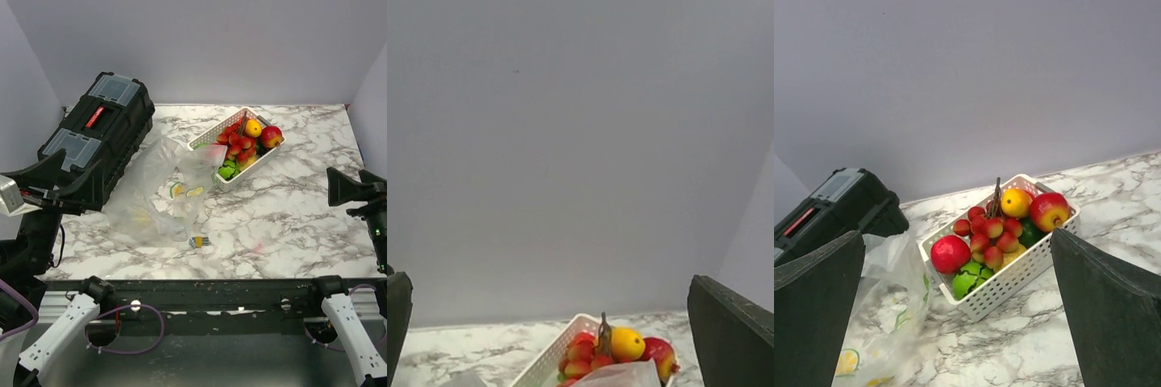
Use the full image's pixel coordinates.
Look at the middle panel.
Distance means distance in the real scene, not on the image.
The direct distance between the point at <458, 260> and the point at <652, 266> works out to 17.8 in.
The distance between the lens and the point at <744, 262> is 44.0 in.
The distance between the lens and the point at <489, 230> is 33.4 in.
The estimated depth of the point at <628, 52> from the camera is 32.4 in.
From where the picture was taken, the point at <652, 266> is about 42.1 in away.
